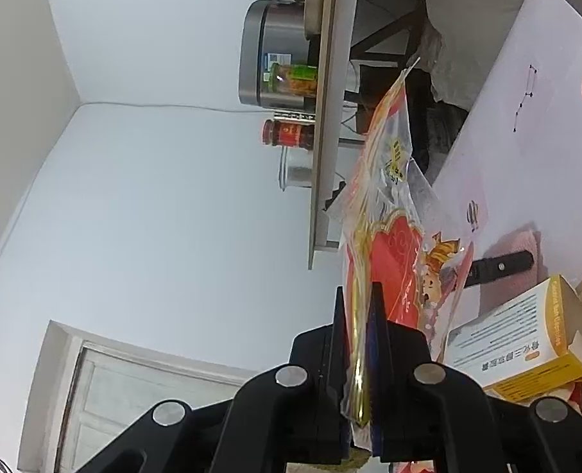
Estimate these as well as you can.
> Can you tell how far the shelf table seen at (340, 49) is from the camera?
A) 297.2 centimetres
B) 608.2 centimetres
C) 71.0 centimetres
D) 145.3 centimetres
C
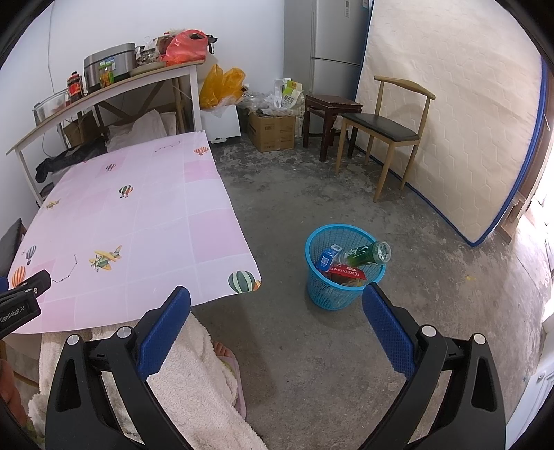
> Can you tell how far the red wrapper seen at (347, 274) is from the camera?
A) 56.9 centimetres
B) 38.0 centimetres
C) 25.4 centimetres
A
